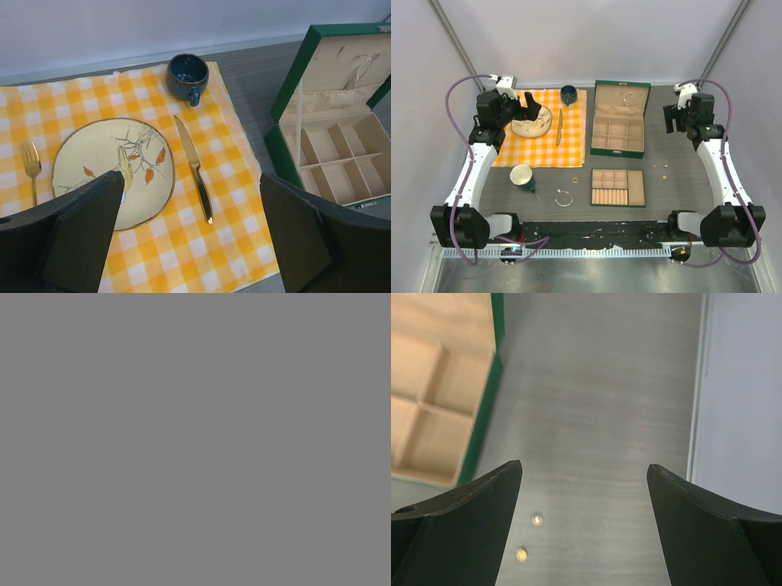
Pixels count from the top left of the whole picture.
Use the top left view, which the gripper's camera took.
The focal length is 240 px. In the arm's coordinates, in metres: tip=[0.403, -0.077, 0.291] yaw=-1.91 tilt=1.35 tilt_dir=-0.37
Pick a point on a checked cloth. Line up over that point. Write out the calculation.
Checked cloth: at (232, 201)
Going straight down, the gripper lands at: (169, 233)
Offset right in the picture ≈ 0.108 m
Offset up in the picture ≈ 0.054 m
Picture right, in the arm's axes = (cos(yaw), sin(yaw)) = (cos(-1.91), sin(-1.91)) = (-0.333, -0.943)
Picture up, in the arm's axes = (-sin(yaw), cos(yaw)) = (0.943, -0.333)
Move = offset right * picture right + offset up * picture up = 0.108 * (-0.333, -0.943) + 0.054 * (0.943, -0.333) = (0.015, -0.120) m
Goal = tip + move = (0.403, -0.077) + (0.015, -0.120) = (0.418, -0.197) m
Distance to move = sqrt(0.015^2 + (-0.120)^2) = 0.121 m
Lined up before the move (within 0.02 m)? 0.121 >= 0.02, so no
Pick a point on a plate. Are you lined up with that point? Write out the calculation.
Plate: at (92, 158)
Going straight down, the gripper lands at: (169, 233)
Offset right in the picture ≈ -0.137 m
Offset up in the picture ≈ 0.116 m
Picture right, in the arm's axes = (cos(yaw), sin(yaw)) = (cos(-1.91), sin(-1.91)) = (-0.333, -0.943)
Picture up, in the arm's axes = (-sin(yaw), cos(yaw)) = (0.943, -0.333)
Move = offset right * picture right + offset up * picture up = -0.137 * (-0.333, -0.943) + 0.116 * (0.943, -0.333) = (0.155, 0.091) m
Goal = tip + move = (0.403, -0.077) + (0.155, 0.091) = (0.558, 0.014) m
Distance to move = sqrt(0.155^2 + 0.091^2) = 0.180 m
Lined up (within 0.02 m)? 0.180 >= 0.02, so no
